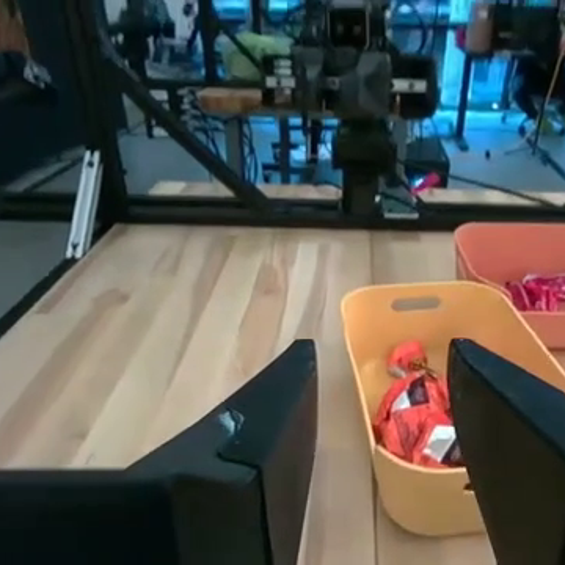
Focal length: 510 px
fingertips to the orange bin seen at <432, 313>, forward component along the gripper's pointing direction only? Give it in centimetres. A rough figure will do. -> 33 centimetres.
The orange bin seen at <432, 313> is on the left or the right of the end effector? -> Right.
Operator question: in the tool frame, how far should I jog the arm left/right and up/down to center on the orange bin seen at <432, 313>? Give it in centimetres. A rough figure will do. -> Right 7 centimetres and down 14 centimetres.
